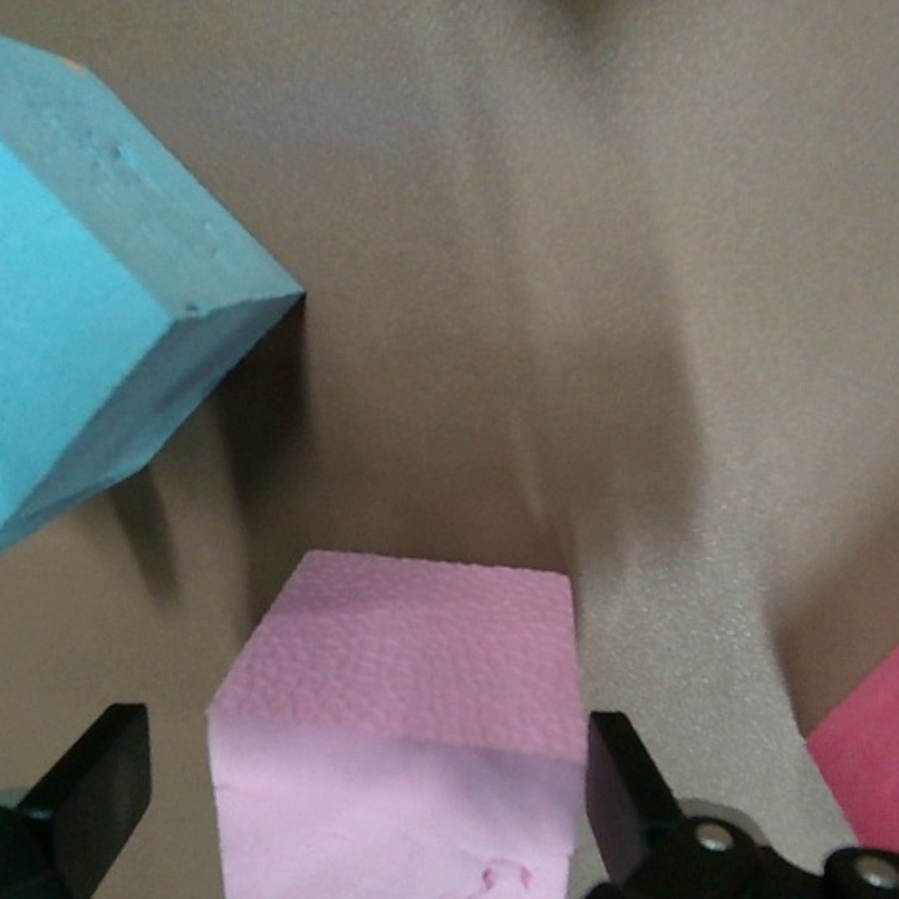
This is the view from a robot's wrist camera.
1. Does the pink block @ [401, 748] lie closer than 3.7 cm to the tips of the claw? Return a boolean.
False
2. Quick one: lateral offset from the jaws to the light blue block @ [8, 288] in centimetres? Use signs: + is left.
4.5
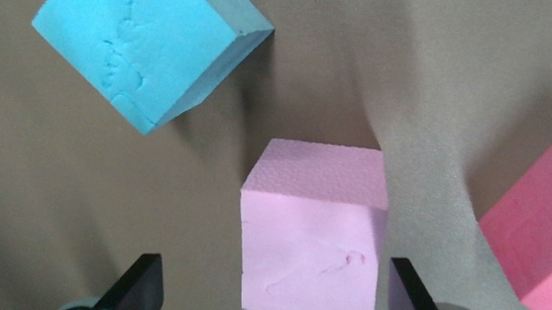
3. Does the light blue cube @ [144, 14] lie closer than 18 cm to the tips of the claw? Return a boolean.
True
4. Quick one: lateral offset from the jaws to the pink cube @ [315, 237] in centimetres? Positive means left.
-1.7
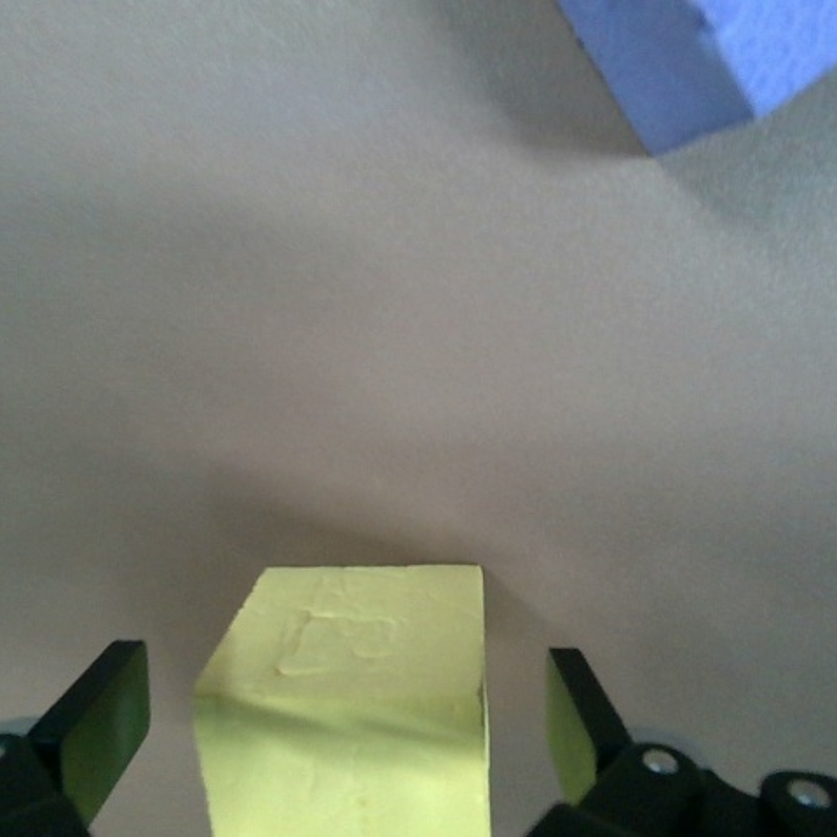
5. Does the small yellow foam cube @ [346, 708] lie closer than 6.3 cm to the tips of the claw? Return a boolean.
True
